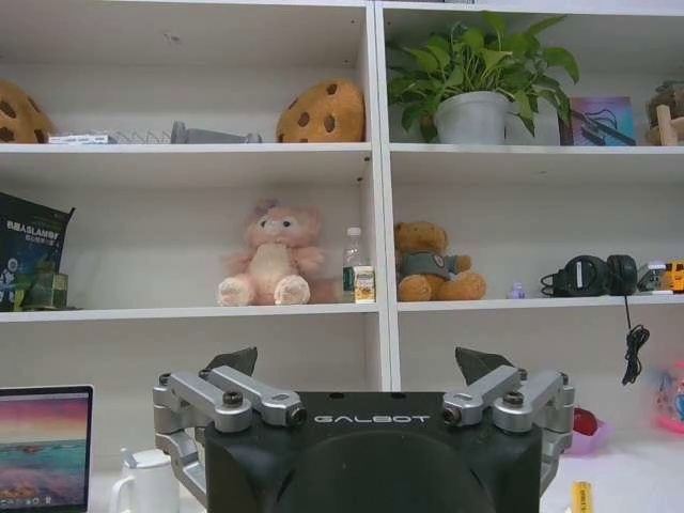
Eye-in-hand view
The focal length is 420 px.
Input: Report the point-to-point distance between pixel (445, 161) and pixel (281, 149). [cm]
Output: 38.0 cm.
Input: How far is pixel (648, 425) from me, looking through this camera, in cm?
Output: 111.2 cm.
Input: Pixel (656, 414) — depth, in cm?
Output: 111.8 cm.
